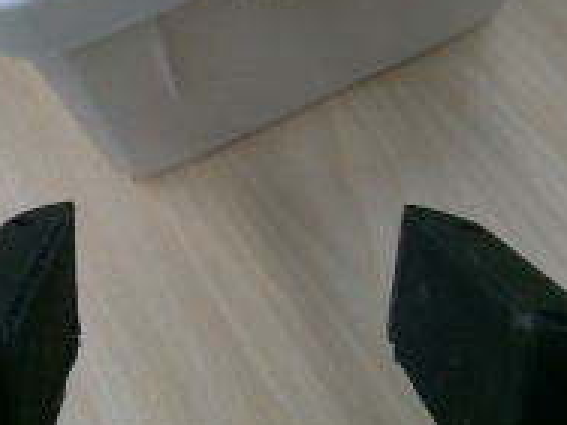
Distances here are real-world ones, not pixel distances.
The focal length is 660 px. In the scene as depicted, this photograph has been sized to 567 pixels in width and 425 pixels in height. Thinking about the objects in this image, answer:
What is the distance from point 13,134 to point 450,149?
16.4 centimetres

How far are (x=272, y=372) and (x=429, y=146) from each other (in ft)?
0.323

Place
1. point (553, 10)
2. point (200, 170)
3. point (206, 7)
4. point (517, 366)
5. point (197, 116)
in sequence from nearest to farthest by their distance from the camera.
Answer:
point (517, 366)
point (206, 7)
point (197, 116)
point (200, 170)
point (553, 10)

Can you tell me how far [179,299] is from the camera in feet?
0.751

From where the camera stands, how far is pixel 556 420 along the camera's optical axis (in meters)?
0.078

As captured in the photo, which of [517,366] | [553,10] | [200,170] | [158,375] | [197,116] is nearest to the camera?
[517,366]

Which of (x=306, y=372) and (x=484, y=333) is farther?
(x=306, y=372)

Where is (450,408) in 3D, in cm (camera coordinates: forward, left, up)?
(9.1, -2.1, -2.6)

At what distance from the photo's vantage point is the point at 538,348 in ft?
0.245

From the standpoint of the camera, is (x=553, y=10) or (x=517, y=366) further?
(x=553, y=10)

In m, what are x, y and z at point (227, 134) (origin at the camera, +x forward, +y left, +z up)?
(0.229, 0.020, 0.027)

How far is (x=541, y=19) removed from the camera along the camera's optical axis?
26.3 centimetres

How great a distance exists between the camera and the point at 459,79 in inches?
10.05

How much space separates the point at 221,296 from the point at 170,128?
6.4 centimetres

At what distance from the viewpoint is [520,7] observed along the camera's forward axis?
0.264 meters

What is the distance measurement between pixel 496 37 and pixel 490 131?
0.125 ft

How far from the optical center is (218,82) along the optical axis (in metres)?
0.187

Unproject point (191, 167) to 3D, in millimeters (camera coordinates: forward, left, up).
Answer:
(242, 35, 17)

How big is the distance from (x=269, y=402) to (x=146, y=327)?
0.160 ft

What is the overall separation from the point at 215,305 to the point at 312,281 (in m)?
0.034

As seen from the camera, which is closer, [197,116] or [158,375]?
[197,116]

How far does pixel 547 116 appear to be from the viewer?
9.94 inches

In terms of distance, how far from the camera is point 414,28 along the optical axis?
0.223 m
